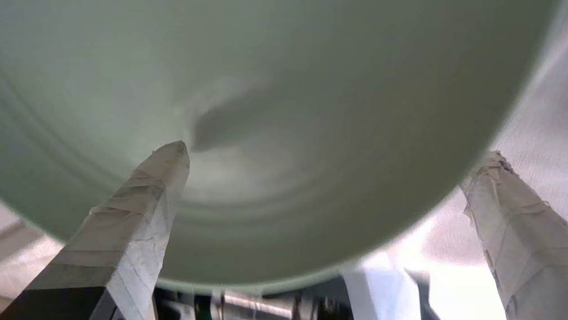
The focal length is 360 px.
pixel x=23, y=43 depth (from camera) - 13.6 centimeters.
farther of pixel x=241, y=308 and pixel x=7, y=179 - Pixel x=241, y=308.
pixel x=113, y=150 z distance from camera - 15.5 centimeters.
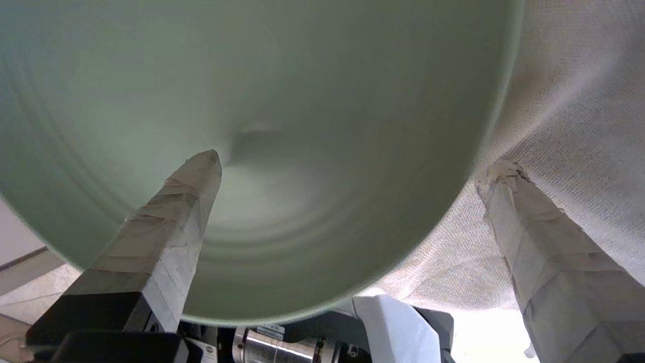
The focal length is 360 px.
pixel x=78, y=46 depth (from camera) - 14.3 centimeters.
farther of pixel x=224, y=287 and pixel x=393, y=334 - Pixel x=393, y=334.
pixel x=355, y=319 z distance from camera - 43.8 centimeters.
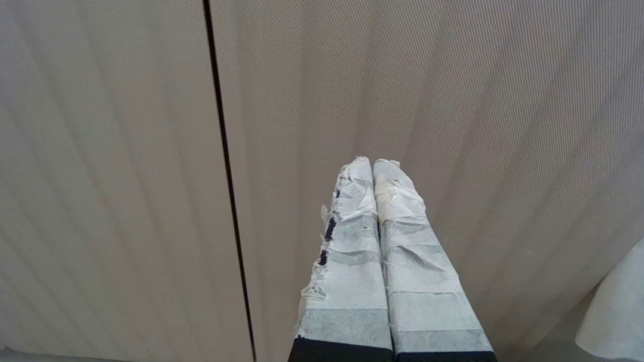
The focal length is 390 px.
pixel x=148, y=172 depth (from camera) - 37.8 centimeters.
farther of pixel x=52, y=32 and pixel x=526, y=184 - Pixel x=526, y=184.
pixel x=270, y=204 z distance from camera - 39.5 centimeters.
